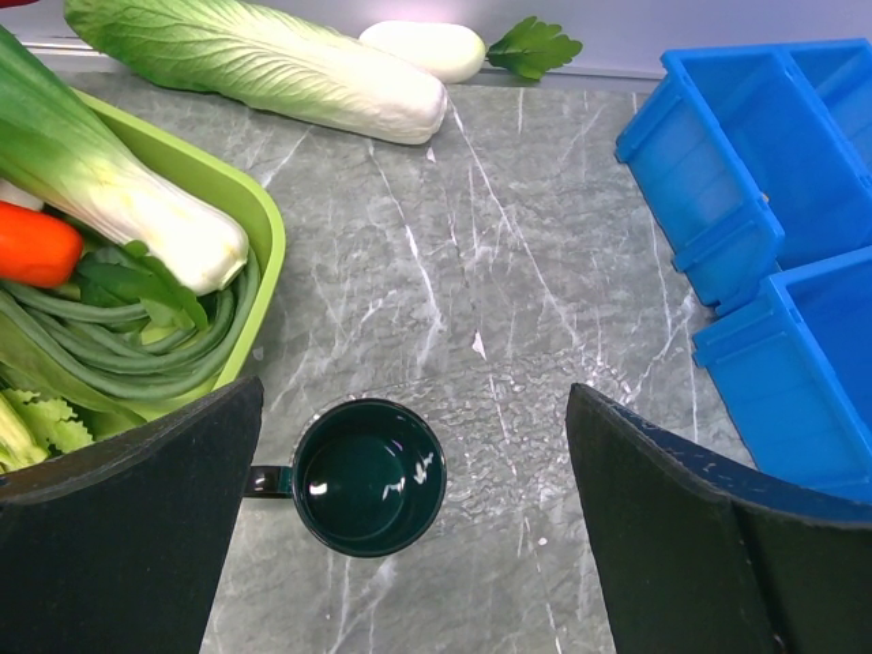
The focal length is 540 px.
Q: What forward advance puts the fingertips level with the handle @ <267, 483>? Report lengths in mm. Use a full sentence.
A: Counting only the direction the gripper points, the handle @ <267, 483> is ahead of the jaw tips by 43 mm.
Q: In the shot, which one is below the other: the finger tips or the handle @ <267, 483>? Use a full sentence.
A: In the shot, the handle @ <267, 483> is below the finger tips.
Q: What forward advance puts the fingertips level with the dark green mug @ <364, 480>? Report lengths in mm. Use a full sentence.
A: Counting only the direction the gripper points, the dark green mug @ <364, 480> is ahead of the jaw tips by 76 mm.
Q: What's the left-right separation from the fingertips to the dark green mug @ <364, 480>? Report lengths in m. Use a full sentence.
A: The off-center distance of the dark green mug @ <364, 480> from the gripper centerline is 0.044 m to the left.
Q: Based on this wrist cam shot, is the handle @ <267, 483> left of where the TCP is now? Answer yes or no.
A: Yes
